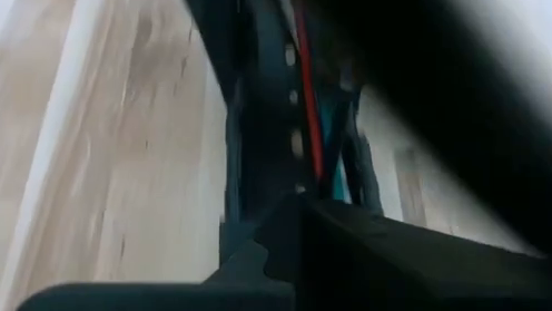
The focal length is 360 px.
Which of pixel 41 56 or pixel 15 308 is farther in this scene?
pixel 41 56

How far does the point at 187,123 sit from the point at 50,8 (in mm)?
106

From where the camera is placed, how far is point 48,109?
0.166 metres

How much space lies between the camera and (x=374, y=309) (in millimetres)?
54

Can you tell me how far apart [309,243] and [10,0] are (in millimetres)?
211

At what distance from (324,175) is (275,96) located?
3.1 cm

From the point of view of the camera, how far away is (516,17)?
0.550ft

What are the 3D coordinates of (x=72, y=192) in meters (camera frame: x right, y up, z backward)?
(-0.088, -0.016, -0.153)

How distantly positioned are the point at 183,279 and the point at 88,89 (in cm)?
10.0

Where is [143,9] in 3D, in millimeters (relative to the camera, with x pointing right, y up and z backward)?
(-69, 75, -182)

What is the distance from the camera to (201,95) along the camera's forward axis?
0.165 metres

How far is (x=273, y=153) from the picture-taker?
118 millimetres

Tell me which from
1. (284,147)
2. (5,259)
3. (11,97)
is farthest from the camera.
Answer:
(11,97)

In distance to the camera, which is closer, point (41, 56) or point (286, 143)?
point (286, 143)

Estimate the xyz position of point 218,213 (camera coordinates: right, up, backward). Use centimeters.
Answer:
(-2.3, -2.3, -14.7)

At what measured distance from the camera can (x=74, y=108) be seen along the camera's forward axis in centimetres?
16.6

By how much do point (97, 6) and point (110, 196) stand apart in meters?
0.104

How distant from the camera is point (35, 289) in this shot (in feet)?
0.462

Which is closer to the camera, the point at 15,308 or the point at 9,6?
the point at 15,308

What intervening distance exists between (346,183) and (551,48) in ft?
0.400

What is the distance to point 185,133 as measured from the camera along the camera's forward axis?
15.9cm

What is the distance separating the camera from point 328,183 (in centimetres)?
11.8

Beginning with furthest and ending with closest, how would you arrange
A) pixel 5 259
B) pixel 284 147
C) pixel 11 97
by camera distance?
pixel 11 97
pixel 5 259
pixel 284 147
